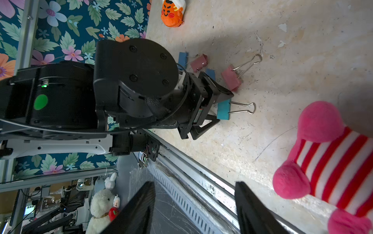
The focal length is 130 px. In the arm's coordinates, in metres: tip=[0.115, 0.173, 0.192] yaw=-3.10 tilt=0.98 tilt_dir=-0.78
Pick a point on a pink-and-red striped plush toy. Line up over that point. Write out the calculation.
Pink-and-red striped plush toy: at (330, 161)
Where the gripper would land: (271, 161)
Offset right in the image ≈ 0.073 m
Offset up in the image ≈ 0.012 m
Image right, in the arm's axes = (cos(yaw), sin(yaw)) = (cos(-3.10), sin(-3.10)) = (-0.999, -0.042)
Image up, in the arm's axes = (-sin(yaw), cos(yaw)) = (0.042, -0.999)
Move = offset right * image right + offset up * image up = 0.073 * (-0.999, -0.042) + 0.012 * (0.042, -0.999) = (-0.072, -0.015) m
Goal = tip + move = (0.115, 0.173) + (-0.072, -0.015) = (0.043, 0.158) m
Distance to move = sqrt((-0.072)^2 + (-0.015)^2) = 0.074 m
Already lined up (within 0.02 m)? 0.074 >= 0.02, so no
